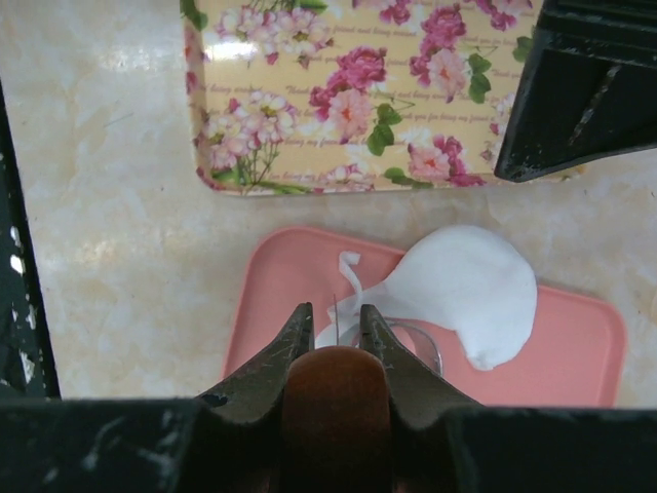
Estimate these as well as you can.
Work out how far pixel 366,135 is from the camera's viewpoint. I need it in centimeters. 31
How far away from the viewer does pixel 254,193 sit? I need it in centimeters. 28
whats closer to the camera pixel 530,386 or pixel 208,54 pixel 208,54
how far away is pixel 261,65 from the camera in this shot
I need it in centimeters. 30
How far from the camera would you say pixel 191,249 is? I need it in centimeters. 29
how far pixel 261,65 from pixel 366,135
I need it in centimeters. 8
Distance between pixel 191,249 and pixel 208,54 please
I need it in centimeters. 13
